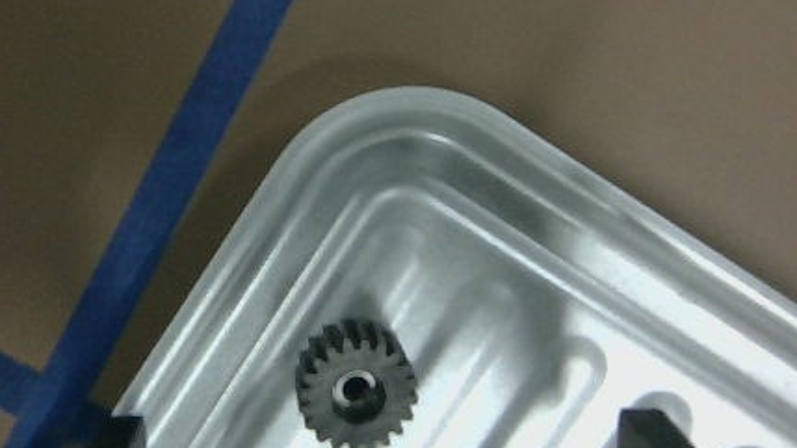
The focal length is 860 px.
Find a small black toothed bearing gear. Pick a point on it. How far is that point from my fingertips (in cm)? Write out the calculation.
Where the fingertips would meet: at (377, 441), depth ≈ 16.0 cm
Small black toothed bearing gear: at (353, 376), depth ≈ 16.7 cm
Ahead = object depth - fingertip depth = 16.7 - 16.0 = 0.7 cm
Right of the fingertips ≈ -0.4 cm
Down from the fingertips ≈ -1.0 cm
Distance = √(ahead² + right² + down²) = √(0.7² + (-0.4)² + (-1.0)²) = 1.3 cm
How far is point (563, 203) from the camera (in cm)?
17.2
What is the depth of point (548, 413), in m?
0.175
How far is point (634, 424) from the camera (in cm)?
13.7
